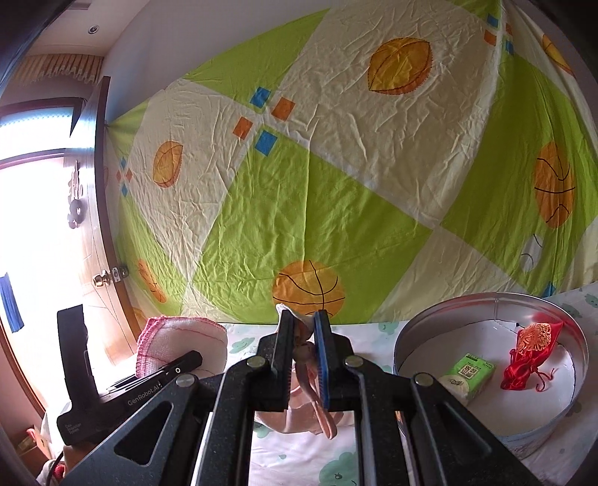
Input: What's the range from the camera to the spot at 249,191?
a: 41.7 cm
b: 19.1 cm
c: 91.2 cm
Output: a
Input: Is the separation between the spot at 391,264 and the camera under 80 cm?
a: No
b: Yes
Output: b
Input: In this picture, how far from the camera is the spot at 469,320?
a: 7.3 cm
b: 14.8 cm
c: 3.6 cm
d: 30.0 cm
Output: d
